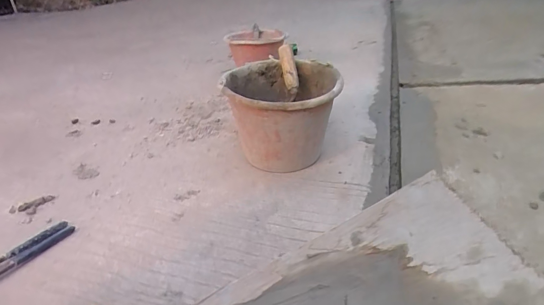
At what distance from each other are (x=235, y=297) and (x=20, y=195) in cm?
69.0

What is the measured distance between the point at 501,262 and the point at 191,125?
2.762ft

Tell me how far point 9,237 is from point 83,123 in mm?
483

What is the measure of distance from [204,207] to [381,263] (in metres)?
0.468

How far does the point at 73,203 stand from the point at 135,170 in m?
0.151

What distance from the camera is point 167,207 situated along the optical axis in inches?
26.95

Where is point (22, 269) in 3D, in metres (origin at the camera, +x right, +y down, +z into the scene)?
(-0.407, 0.192, 0.556)

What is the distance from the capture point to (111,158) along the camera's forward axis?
879mm

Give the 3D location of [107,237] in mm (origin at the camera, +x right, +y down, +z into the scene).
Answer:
(-302, 156, 624)

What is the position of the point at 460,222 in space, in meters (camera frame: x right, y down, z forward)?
(0.158, 0.059, 0.286)

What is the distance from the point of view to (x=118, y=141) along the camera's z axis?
95.2cm

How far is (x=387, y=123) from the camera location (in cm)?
99.8

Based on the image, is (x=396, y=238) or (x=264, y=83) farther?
(x=264, y=83)

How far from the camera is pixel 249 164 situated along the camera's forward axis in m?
0.804

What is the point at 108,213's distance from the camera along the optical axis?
2.233 feet

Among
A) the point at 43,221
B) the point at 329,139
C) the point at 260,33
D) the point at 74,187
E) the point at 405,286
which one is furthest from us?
the point at 260,33

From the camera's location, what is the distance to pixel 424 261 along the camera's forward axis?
0.270m

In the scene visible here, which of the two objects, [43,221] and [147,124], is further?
[147,124]

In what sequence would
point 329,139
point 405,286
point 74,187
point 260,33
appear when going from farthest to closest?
point 260,33, point 329,139, point 74,187, point 405,286

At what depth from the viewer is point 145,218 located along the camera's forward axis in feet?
2.147

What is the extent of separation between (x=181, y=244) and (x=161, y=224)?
0.229 ft

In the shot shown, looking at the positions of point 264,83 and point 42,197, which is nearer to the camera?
point 42,197

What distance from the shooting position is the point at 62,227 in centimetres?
63.1
